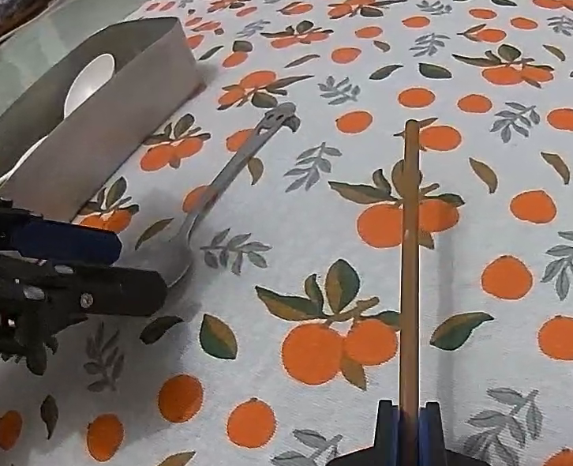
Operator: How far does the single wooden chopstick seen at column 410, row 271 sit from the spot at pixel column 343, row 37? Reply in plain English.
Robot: 0.261 meters or so.
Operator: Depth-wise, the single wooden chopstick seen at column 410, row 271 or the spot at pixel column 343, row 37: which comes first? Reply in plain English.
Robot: The single wooden chopstick seen at column 410, row 271 is in front.
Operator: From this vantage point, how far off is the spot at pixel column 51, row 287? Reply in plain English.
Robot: The depth is 0.150 meters.
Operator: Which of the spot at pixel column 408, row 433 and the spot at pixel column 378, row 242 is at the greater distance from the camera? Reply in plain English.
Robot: My answer is the spot at pixel column 378, row 242.
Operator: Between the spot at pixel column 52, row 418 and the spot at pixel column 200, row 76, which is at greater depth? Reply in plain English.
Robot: The spot at pixel column 200, row 76 is further.
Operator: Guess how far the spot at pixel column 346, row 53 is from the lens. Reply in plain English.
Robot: Maybe 0.329 meters.
